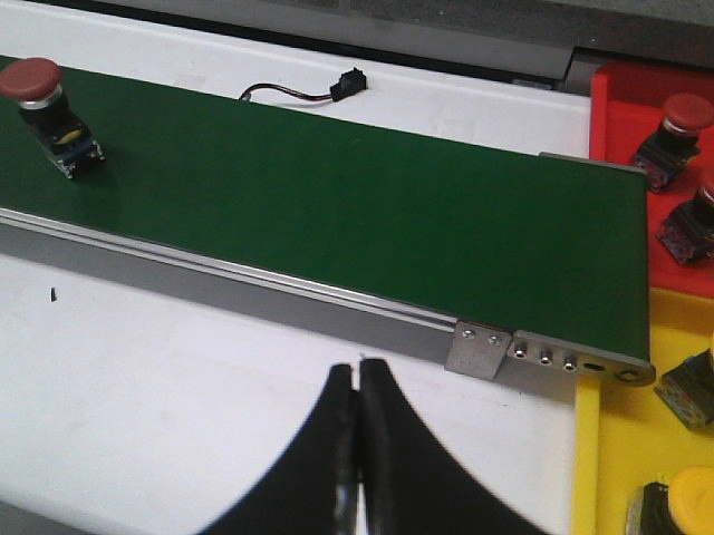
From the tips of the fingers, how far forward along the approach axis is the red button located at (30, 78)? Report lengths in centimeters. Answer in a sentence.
The red button located at (30, 78) lies ahead of the gripper tips, along the gripper axis, by 26.3 cm.
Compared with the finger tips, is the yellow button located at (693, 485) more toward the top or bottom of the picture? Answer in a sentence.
The yellow button located at (693, 485) is nearer the bottom of the picture than the finger tips.
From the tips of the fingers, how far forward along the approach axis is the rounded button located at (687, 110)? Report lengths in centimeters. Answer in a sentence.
The rounded button located at (687, 110) lies ahead of the gripper tips, along the gripper axis, by 33.6 cm.
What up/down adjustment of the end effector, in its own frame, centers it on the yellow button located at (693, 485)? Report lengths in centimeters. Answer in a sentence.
The TCP, moving up or down in the tool frame to center on the yellow button located at (693, 485), needs to go 12.8 cm down.
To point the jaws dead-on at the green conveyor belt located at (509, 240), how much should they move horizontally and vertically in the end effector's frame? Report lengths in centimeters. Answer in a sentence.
The sideways and vertical offset from the gripper's axis to the green conveyor belt located at (509, 240) is 9.8 cm to the right and 4.8 cm down.
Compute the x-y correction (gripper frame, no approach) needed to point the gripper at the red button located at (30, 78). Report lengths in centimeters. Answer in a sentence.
The in-plane displacement from the gripper axis to the red button located at (30, 78) amounts to 20.6 cm to the left and 5.3 cm up.
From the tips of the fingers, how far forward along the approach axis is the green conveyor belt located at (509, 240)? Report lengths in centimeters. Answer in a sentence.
The green conveyor belt located at (509, 240) lies ahead of the gripper tips, along the gripper axis, by 24.7 cm.
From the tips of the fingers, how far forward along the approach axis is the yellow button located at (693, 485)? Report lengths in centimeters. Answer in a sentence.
The yellow button located at (693, 485) lies ahead of the gripper tips, along the gripper axis, by 11.6 cm.
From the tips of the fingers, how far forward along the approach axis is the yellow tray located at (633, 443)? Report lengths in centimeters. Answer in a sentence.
The yellow tray located at (633, 443) lies ahead of the gripper tips, along the gripper axis, by 19.3 cm.
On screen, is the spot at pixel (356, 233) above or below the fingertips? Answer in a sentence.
In the frame, the spot at pixel (356, 233) is above the fingertips.
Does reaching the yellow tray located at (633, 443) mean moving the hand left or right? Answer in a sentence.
Relative to my fingers, the yellow tray located at (633, 443) is on my right.
